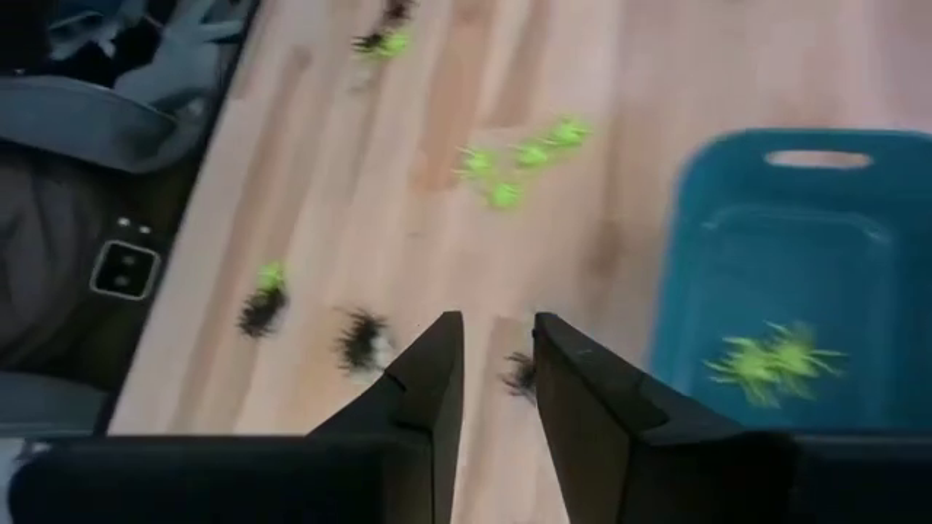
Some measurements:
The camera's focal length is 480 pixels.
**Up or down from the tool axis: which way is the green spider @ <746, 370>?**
down

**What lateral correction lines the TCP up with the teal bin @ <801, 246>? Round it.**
15 cm to the right

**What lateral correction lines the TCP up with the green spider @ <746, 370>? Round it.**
12 cm to the right

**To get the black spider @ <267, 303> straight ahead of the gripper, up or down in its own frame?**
down

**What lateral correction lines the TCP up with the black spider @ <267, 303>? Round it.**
16 cm to the left

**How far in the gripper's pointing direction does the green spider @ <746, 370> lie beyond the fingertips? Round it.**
9 cm

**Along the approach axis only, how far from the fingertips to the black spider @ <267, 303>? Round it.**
23 cm

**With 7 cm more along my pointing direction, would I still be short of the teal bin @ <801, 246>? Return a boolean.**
true

